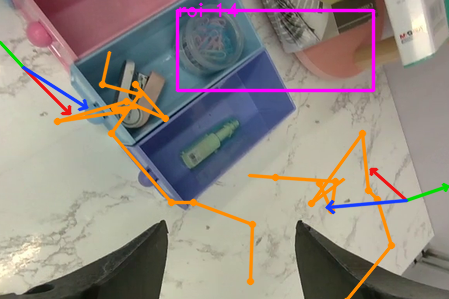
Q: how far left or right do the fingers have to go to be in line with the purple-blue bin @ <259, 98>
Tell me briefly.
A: About 0.034 m right.
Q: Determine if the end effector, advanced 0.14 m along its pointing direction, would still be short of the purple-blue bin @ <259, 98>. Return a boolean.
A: true
